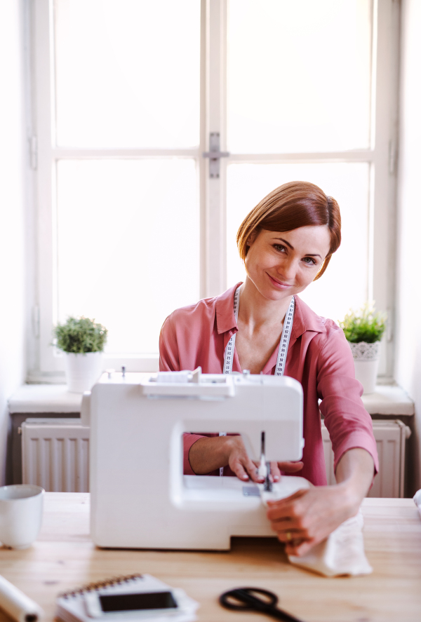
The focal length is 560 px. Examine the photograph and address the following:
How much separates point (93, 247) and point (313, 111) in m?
1.17

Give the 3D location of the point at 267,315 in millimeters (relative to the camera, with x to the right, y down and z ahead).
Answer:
(166, 12, 1635)

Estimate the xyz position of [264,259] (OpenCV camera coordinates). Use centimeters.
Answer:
(14, -14, 150)

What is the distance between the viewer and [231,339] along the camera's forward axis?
161 centimetres

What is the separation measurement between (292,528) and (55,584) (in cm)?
43

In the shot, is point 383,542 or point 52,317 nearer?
point 383,542

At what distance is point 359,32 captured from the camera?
248 cm

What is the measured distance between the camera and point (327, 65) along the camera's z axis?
2492 mm

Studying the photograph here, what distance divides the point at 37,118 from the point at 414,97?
5.27ft

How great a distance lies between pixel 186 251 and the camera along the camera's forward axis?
2.59m

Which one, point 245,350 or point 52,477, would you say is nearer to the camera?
point 245,350

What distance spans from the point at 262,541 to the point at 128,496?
0.95 feet

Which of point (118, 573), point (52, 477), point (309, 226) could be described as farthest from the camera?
point (52, 477)

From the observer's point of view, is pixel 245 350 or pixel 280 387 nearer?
pixel 280 387

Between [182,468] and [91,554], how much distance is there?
24cm

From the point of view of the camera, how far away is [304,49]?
8.17ft

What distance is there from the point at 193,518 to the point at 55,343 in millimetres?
1585

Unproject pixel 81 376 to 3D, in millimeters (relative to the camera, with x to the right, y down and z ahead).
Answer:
(-545, 275, 2369)

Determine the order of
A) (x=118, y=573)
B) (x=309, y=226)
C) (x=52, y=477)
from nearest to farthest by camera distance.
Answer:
(x=118, y=573), (x=309, y=226), (x=52, y=477)

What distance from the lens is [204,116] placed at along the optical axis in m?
2.51

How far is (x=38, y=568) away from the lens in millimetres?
1015

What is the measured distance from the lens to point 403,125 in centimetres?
239

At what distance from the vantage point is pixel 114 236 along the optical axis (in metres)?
2.60
